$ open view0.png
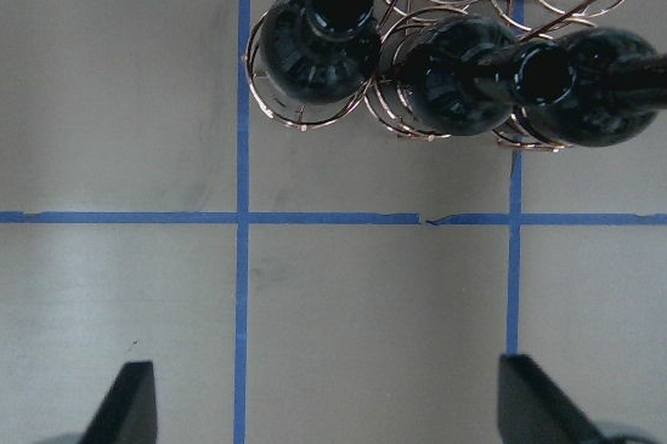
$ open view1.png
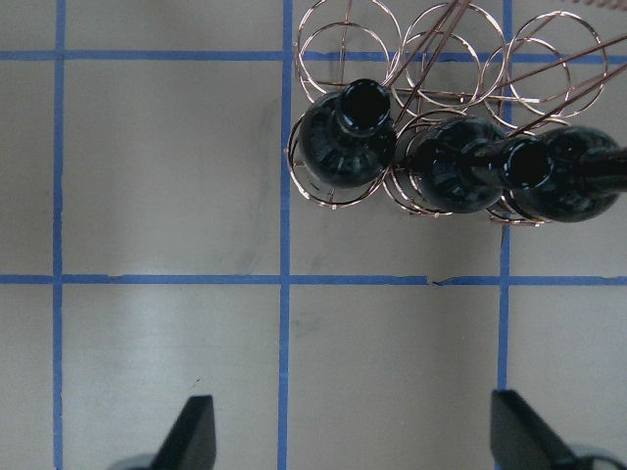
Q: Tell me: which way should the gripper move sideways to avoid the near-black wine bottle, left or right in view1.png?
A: Left.
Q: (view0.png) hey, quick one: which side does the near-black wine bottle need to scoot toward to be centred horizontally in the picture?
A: Left.
